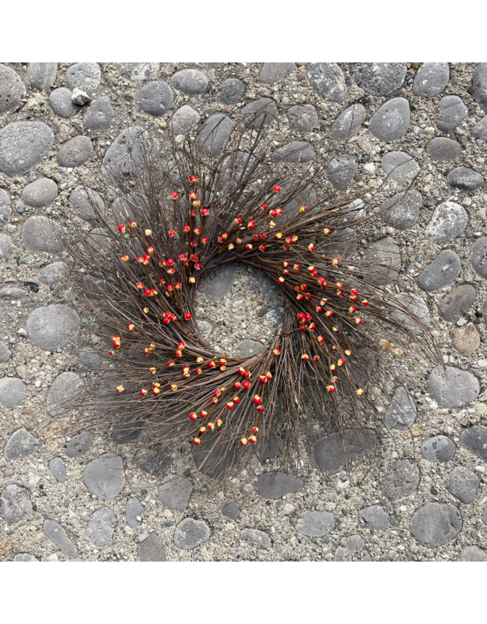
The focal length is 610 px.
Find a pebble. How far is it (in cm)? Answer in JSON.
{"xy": [53, 326], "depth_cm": 73.6}
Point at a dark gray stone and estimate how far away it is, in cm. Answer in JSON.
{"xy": [436, 524], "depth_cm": 73.1}
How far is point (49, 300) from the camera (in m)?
0.737
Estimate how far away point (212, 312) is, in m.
0.735
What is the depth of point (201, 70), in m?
0.728
